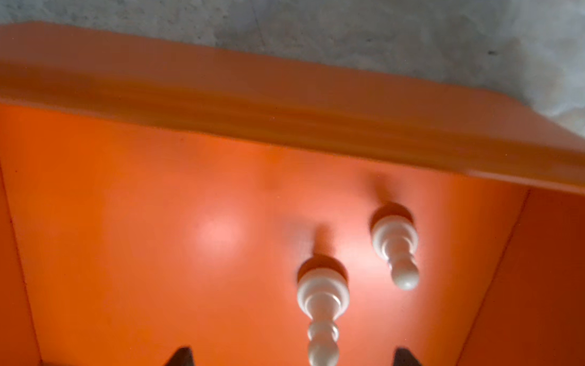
Of point (433, 36) and the orange tray at (175, 97), the one with the larger depth is point (433, 36).
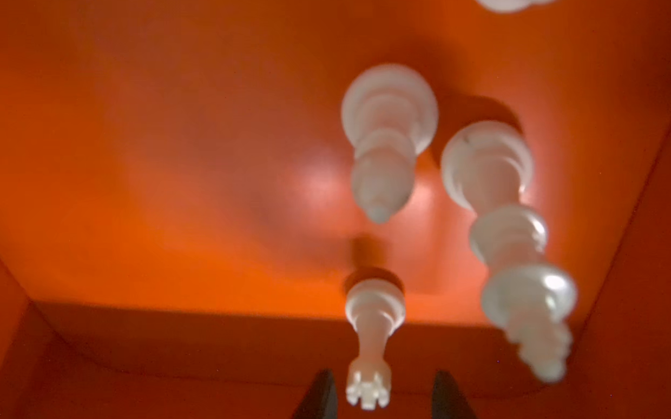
Of the orange tray at (94, 70) and point (230, 242), the one with the larger depth is point (230, 242).
